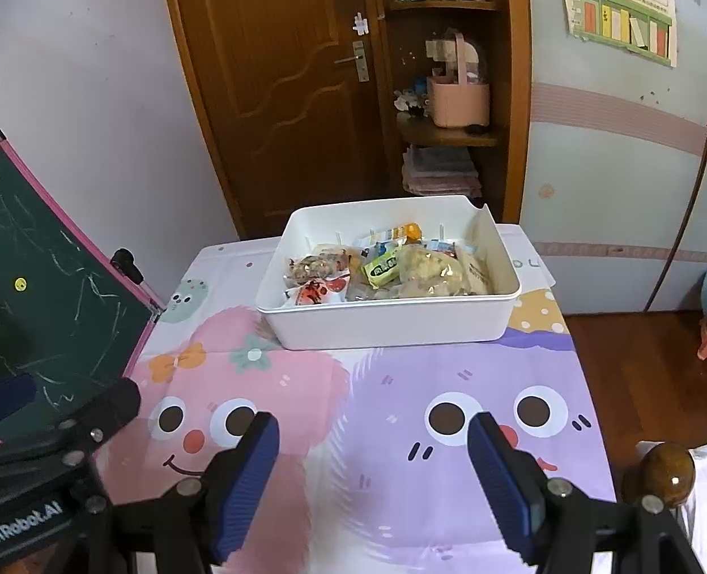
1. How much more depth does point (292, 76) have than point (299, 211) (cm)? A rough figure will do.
Depth difference is 73 cm.
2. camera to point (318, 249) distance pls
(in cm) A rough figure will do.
It's roughly 60 cm from the lens.
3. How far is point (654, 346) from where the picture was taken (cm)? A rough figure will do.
The camera is 102 cm from point (654, 346).
